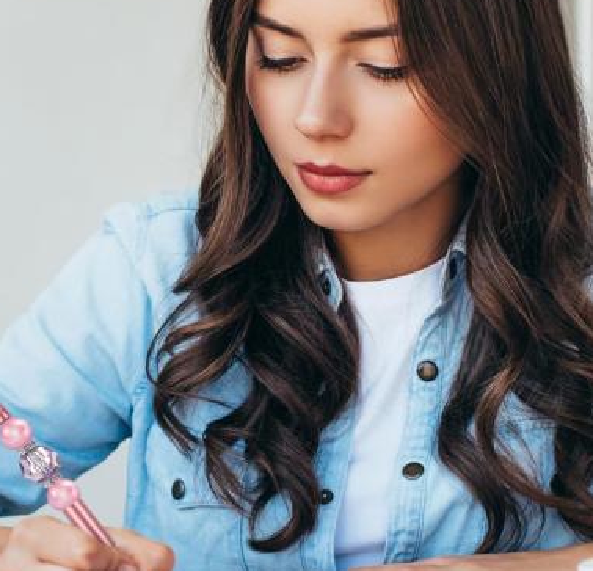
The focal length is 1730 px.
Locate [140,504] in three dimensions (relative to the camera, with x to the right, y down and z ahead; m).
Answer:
(-0.15, 0.20, 1.61)

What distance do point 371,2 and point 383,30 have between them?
26 millimetres

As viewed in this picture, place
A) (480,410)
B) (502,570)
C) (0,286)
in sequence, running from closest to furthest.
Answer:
(502,570)
(480,410)
(0,286)

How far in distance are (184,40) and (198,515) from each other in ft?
4.88

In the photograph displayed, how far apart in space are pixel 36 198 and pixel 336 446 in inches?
50.7

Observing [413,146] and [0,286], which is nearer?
[413,146]

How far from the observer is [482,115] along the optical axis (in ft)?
4.83

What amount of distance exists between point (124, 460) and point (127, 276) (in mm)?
1251

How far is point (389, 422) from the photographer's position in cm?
155

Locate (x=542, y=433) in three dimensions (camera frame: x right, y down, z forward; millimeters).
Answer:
(216, 131, 1539)

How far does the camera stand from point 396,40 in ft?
4.63

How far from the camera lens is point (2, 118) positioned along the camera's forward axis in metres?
2.65

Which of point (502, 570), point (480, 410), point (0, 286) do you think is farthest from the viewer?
point (0, 286)

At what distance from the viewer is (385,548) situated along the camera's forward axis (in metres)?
1.52

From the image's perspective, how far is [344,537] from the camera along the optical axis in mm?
1532

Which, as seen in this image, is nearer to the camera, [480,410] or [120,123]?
[480,410]

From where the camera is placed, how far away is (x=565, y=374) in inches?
60.5

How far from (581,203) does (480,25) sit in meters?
0.23

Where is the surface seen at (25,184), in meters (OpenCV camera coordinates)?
(-0.42, -0.16, 2.69)

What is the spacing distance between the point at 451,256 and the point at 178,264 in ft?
0.84

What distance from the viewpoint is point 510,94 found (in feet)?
4.93

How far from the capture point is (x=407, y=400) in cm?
155

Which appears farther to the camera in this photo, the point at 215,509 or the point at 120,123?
the point at 120,123
